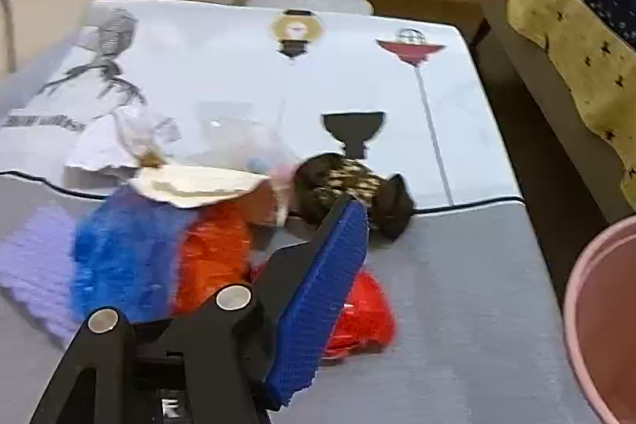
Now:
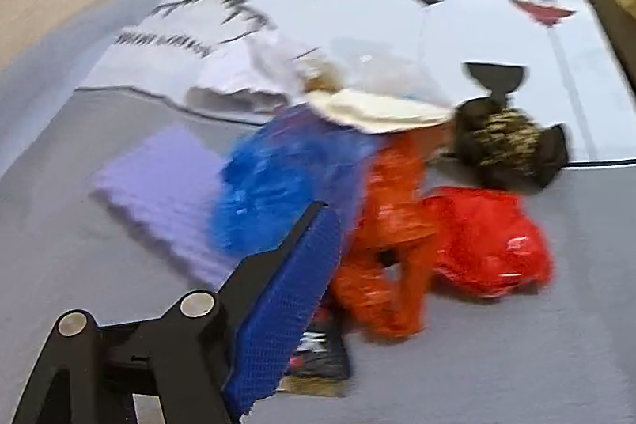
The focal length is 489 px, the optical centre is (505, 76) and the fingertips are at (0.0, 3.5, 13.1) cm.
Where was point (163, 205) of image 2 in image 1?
[38, 284]
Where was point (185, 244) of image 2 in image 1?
[56, 321]
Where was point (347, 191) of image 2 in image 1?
[163, 267]
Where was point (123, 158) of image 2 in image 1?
[7, 242]
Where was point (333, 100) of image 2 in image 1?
[156, 177]
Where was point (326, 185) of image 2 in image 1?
[145, 262]
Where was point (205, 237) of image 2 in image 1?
[71, 314]
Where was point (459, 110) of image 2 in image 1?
[299, 168]
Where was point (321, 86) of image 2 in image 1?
[149, 163]
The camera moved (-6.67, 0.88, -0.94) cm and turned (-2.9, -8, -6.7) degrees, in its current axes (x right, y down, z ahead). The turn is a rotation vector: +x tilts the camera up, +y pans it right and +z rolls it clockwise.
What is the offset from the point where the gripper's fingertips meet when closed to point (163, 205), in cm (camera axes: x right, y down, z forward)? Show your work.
Match in image 1: (38, 284)
Lens distortion: too large to triangulate
Depth by eye ≈ 20.9 cm
Right of the camera ≈ -18.5 cm
Down from the camera ≈ 6.9 cm
Offset = (right, down, depth) - fingertips = (-18.5, 6.9, 20.9) - (0.0, 3.5, 13.1) = (-18.5, 3.4, 7.8) cm
Is that point where the fingertips would close? no
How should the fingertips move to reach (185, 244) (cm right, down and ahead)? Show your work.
Match in image 1: (56, 321)
Lens distortion: too large to triangulate
Depth by eye ≈ 19.6 cm
Right of the camera ≈ -16.1 cm
Down from the camera ≈ 8.4 cm
Offset = (right, down, depth) - fingertips = (-16.1, 8.4, 19.6) - (0.0, 3.5, 13.1) = (-16.1, 4.9, 6.5) cm
Is that point where the fingertips would close? no
